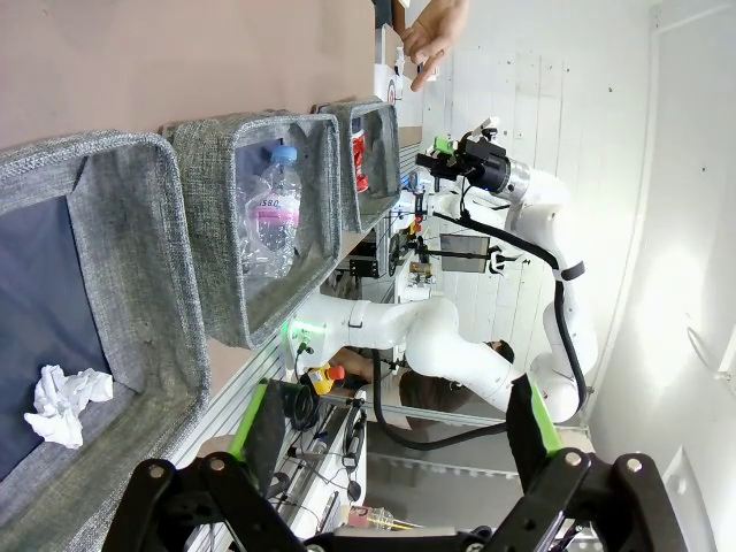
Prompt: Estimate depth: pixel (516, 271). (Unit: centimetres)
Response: 345 centimetres

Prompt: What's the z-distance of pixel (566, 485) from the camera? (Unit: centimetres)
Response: 8 centimetres

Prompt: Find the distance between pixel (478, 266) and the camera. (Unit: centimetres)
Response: 252 centimetres

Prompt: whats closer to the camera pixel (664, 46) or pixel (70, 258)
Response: pixel (70, 258)

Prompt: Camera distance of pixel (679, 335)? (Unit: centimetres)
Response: 221 centimetres

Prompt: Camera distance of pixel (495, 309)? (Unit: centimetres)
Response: 363 centimetres

